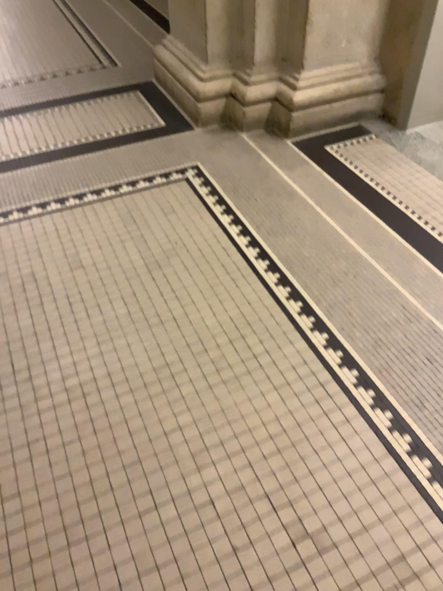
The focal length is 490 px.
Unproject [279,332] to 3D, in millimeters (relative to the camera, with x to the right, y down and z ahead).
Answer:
(194, 143, 1638)

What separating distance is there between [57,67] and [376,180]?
2383 millimetres

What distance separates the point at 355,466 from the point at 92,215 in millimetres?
1470

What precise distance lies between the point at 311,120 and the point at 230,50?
1.79 ft

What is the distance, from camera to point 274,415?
141 centimetres

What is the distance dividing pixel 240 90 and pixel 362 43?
0.64m

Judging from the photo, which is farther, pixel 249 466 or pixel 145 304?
pixel 145 304

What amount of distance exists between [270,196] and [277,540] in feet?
4.78

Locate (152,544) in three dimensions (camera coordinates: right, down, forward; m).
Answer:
(-0.16, 0.60, 1.17)

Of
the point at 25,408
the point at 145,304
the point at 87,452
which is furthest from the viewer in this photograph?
the point at 145,304

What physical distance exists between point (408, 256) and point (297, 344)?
63cm

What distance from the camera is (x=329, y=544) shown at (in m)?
1.16

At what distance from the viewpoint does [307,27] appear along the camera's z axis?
228 cm

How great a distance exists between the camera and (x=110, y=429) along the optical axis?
1390 millimetres

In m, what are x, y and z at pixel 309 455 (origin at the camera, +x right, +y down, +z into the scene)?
(0.24, 0.44, 1.33)

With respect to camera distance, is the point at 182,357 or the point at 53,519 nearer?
the point at 53,519

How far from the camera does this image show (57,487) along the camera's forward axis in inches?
50.2

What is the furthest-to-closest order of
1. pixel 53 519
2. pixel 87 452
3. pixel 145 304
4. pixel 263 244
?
pixel 263 244 → pixel 145 304 → pixel 87 452 → pixel 53 519

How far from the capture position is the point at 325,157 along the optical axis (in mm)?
2471

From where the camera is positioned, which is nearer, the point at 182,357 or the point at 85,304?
the point at 182,357

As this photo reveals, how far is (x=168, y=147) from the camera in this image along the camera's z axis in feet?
8.38

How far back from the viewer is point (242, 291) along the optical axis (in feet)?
5.84

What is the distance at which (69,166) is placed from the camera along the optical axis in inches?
96.0
